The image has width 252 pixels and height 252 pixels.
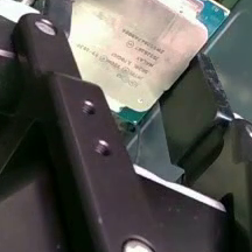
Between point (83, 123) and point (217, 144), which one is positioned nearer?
point (83, 123)

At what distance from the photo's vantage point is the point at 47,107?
87 millimetres

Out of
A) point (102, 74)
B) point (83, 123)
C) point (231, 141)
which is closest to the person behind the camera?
point (83, 123)

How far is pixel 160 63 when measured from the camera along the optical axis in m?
0.151

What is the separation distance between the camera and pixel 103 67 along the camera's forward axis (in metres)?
0.151

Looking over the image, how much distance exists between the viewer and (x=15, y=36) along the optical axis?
0.108m

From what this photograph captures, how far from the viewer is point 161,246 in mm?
70

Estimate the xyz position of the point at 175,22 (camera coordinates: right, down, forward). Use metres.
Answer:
(0.015, -0.032, 0.142)

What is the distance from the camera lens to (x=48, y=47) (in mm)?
103

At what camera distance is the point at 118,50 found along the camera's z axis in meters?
0.147

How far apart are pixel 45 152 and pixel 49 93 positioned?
1.1cm

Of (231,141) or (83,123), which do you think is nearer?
(83,123)

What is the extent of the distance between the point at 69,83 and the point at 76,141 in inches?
0.68

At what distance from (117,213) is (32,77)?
3.9 centimetres

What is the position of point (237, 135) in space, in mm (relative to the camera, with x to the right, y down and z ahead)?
(29, 2, 123)

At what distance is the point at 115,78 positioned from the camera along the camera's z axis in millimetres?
154
